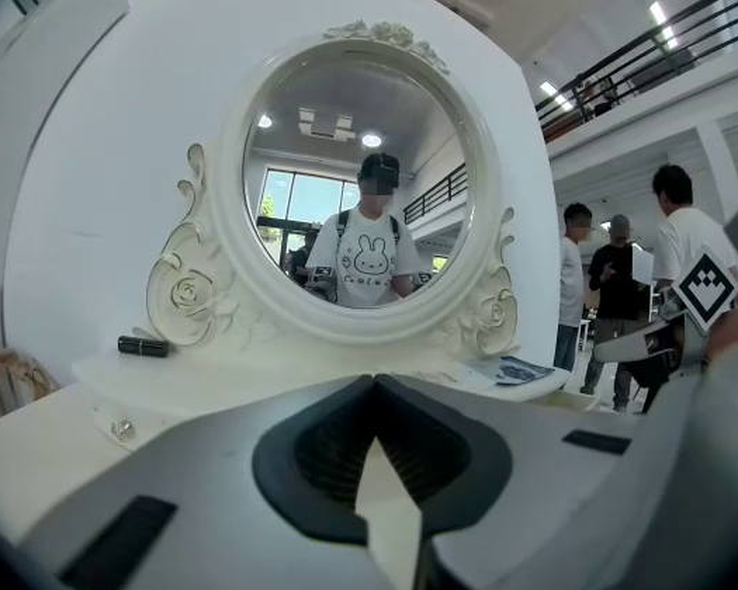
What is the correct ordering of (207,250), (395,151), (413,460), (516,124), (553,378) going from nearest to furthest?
(413,460) < (207,250) < (553,378) < (395,151) < (516,124)

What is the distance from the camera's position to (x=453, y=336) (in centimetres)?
36.1

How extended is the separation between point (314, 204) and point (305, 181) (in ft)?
0.146

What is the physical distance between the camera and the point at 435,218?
387 mm

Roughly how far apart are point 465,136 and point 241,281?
0.525 meters

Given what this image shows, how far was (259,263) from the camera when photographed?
26.7 centimetres

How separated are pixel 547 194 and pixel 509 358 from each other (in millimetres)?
539

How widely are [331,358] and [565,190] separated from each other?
3.620 m

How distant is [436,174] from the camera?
0.386 m

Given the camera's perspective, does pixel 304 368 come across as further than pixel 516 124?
No

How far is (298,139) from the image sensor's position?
31.3 cm

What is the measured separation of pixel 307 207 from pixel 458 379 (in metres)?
0.366

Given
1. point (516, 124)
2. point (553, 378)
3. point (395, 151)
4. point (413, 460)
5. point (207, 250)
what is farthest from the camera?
point (516, 124)

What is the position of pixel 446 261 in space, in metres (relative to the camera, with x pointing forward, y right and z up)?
(0.373, 0.143, 0.059)

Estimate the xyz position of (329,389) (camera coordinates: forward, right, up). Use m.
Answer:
(0.097, -0.018, -0.045)

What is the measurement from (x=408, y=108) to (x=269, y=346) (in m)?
0.543

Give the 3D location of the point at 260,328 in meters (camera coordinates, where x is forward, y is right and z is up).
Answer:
(0.285, -0.152, -0.049)

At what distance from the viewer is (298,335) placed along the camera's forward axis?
0.294 meters

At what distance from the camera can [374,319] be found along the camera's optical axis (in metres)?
0.312

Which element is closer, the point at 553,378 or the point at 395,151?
the point at 553,378

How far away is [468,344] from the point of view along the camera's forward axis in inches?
14.56

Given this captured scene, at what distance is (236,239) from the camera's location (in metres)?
0.255

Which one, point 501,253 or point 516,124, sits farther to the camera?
point 516,124
